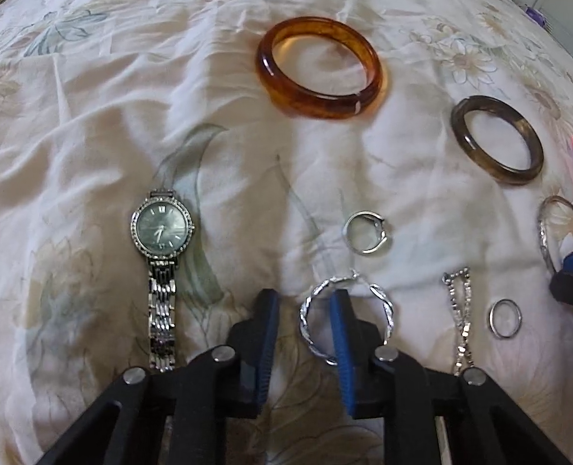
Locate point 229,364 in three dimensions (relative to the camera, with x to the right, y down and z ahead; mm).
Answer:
(-16, 36, 75)

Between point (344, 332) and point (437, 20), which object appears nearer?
point (344, 332)

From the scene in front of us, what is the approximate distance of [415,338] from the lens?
4.02 inches

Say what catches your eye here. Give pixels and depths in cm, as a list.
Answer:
- bed (70, 114): 10.8 cm

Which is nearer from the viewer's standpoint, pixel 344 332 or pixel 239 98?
pixel 344 332

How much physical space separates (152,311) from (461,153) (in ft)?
0.570

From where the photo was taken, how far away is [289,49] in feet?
0.487

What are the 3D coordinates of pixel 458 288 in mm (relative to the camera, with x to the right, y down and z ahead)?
(74, 25, 111)

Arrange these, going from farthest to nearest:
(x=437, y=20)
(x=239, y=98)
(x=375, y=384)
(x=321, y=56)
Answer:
(x=437, y=20), (x=321, y=56), (x=239, y=98), (x=375, y=384)

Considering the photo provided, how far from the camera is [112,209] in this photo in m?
0.095

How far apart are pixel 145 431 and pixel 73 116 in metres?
0.134

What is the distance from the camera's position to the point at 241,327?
92 mm

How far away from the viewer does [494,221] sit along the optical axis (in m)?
0.131

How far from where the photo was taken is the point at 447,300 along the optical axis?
10.9cm

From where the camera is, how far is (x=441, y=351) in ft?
0.328

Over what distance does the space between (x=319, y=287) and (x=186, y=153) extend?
0.242 feet

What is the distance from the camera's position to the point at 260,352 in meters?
0.081

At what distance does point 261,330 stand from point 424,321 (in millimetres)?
65
